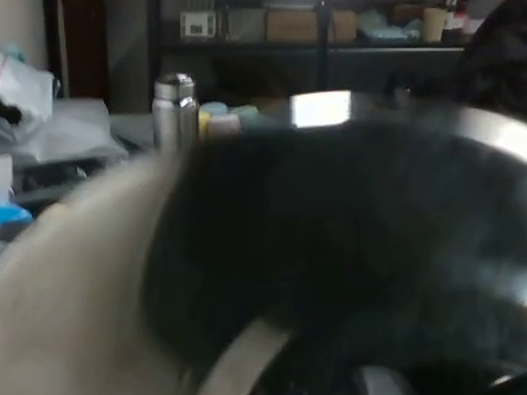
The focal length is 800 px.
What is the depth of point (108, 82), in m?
3.50
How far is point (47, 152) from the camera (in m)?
1.63
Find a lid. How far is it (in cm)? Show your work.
Location: (171, 86)
Edges: (155, 87), (194, 87)
Span in the image = 194 - 155 = 39 px
Physical span ≈ 8.8 cm
Depth = focal length × physical span / span in the image = 800 × 8.8 / 39 = 180.5 cm
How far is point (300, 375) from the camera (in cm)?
13.7
